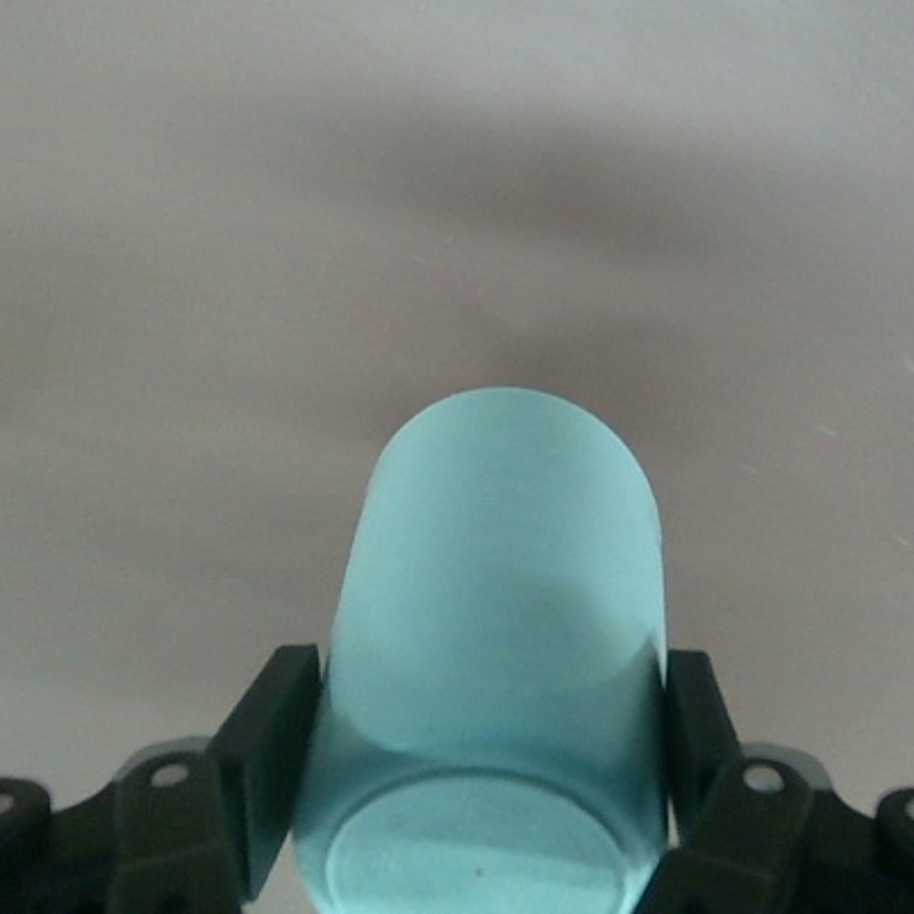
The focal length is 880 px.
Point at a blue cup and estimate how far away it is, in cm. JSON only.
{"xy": [483, 776], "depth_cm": 11.6}
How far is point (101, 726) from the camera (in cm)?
42.1
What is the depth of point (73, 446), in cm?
37.0
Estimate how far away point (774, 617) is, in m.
0.39
